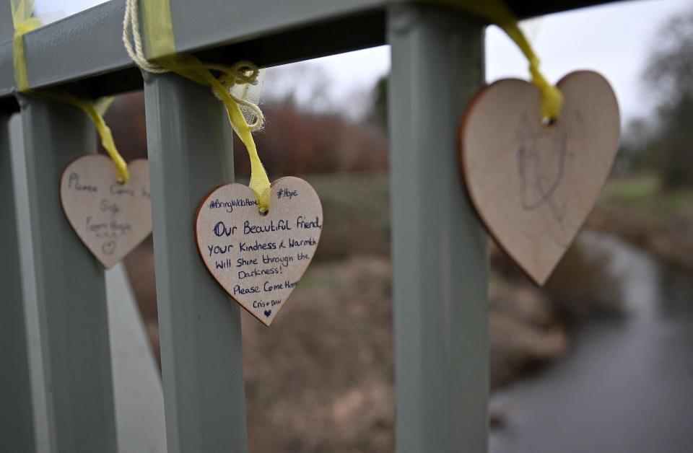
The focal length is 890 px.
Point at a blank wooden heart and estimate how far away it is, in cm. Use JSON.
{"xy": [538, 164], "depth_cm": 39.8}
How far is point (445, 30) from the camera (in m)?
0.381
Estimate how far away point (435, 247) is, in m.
0.385
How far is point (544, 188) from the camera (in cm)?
40.2
